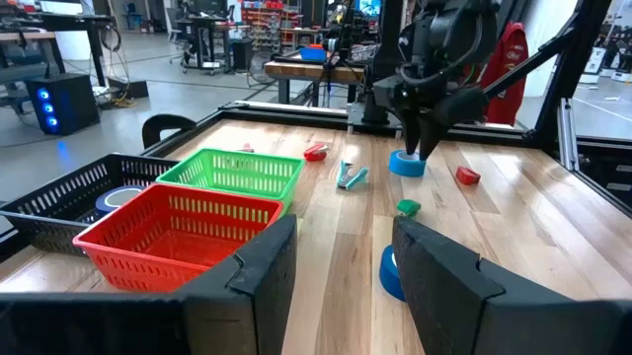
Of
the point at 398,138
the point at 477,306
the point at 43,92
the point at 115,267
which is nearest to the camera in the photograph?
the point at 477,306

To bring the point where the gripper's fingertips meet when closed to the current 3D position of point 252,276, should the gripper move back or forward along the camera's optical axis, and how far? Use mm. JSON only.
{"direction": "back", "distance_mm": 45}

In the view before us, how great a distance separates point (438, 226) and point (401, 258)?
345 millimetres

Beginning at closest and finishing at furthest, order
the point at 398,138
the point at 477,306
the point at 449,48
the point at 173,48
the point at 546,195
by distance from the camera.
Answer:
1. the point at 477,306
2. the point at 449,48
3. the point at 546,195
4. the point at 398,138
5. the point at 173,48

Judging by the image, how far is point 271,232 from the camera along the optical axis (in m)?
0.089

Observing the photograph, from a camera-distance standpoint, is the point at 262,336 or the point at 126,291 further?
the point at 126,291

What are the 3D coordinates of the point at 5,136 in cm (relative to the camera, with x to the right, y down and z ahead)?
(-229.8, -32.2, 232.3)

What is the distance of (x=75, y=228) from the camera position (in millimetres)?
308

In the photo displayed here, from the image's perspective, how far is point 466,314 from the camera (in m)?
0.064

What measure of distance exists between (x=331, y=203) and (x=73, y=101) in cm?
284.1

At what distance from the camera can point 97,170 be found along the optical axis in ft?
1.362

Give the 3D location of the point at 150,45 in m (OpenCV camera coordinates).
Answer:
(-2.239, -1.795, 4.219)

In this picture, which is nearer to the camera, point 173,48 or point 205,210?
point 205,210

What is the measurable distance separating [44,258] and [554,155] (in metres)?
0.854

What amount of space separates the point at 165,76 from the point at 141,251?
4376mm

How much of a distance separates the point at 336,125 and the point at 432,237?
66.9cm

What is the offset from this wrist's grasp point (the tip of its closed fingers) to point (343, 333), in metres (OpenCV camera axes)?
(0.011, 0.111, 0.160)

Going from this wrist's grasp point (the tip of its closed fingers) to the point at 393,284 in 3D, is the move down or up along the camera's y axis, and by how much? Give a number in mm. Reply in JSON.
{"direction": "down", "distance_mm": 80}

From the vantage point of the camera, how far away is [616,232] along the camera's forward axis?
16.45 inches

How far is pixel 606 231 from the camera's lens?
42.0 centimetres

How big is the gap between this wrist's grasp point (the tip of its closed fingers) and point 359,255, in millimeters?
261

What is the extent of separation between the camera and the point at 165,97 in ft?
10.649

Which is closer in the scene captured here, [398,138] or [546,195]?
[546,195]

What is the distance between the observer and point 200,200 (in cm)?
35.2

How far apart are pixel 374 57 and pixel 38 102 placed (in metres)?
2.769

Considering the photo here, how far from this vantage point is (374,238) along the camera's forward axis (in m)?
0.388

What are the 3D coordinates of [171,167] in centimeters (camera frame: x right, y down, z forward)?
(-19.9, -1.8, 43.0)
